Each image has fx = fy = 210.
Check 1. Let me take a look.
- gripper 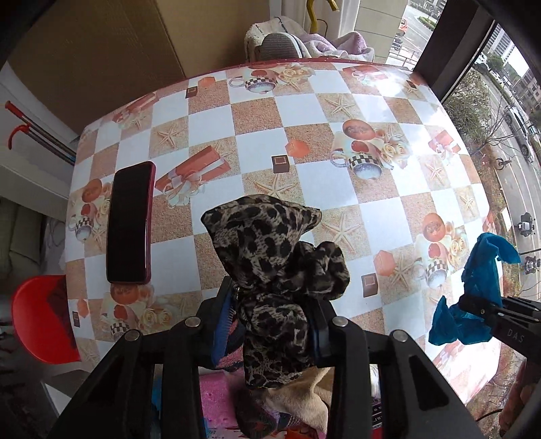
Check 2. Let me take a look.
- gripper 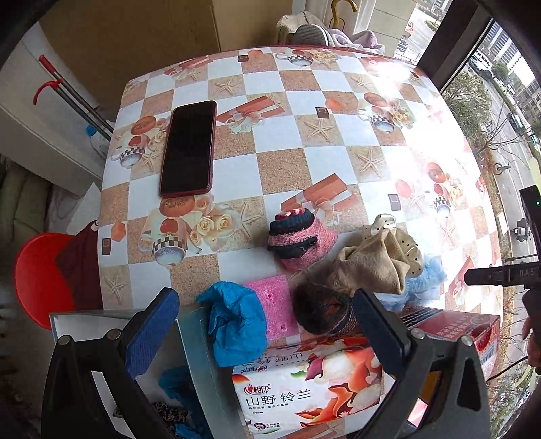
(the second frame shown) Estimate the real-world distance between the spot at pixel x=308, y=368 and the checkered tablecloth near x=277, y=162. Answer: 24.9 centimeters
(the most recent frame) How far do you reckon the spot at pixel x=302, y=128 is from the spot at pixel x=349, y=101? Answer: 12.2 centimeters
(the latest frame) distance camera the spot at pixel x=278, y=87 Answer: 29.9 centimeters
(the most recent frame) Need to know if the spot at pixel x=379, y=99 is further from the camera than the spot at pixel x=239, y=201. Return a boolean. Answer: True
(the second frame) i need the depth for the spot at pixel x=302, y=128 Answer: 28.2 centimeters
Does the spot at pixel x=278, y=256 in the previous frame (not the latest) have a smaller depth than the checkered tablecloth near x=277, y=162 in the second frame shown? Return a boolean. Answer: True
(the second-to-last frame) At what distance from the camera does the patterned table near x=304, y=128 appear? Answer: 25.8 centimeters
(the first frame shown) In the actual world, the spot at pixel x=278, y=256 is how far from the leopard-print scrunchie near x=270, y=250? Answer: 0.4 centimeters
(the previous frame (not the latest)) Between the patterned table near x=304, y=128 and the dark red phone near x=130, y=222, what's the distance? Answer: 26.4 centimeters
